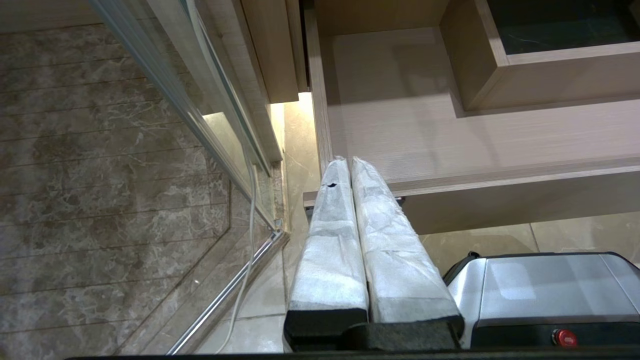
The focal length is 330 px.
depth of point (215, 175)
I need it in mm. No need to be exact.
776

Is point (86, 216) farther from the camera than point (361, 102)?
Yes.

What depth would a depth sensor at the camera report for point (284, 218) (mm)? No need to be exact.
738

